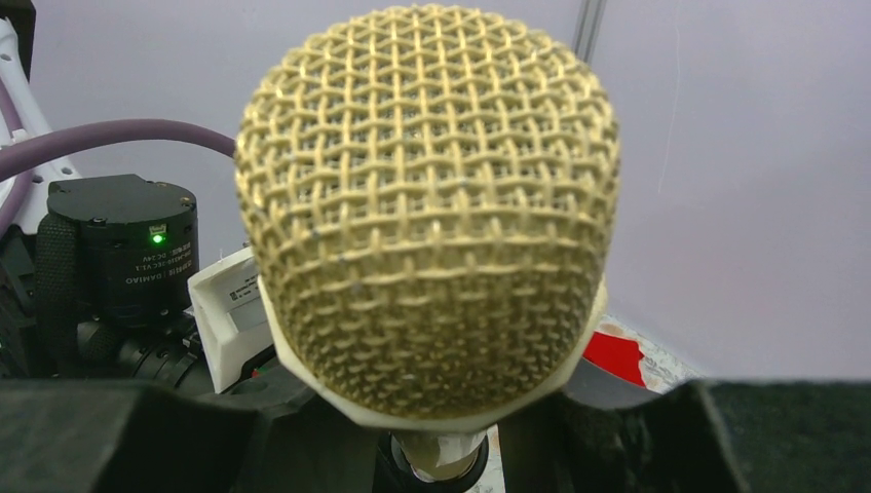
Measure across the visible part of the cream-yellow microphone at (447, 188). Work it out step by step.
True size ≈ 6.3 cm
Opposite edges: (297, 374), (563, 46)
Size in the image = √((563 - 297)² + (374 - 46)²) = 422 px
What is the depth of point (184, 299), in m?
0.215
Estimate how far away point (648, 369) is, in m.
0.663
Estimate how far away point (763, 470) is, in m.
0.030
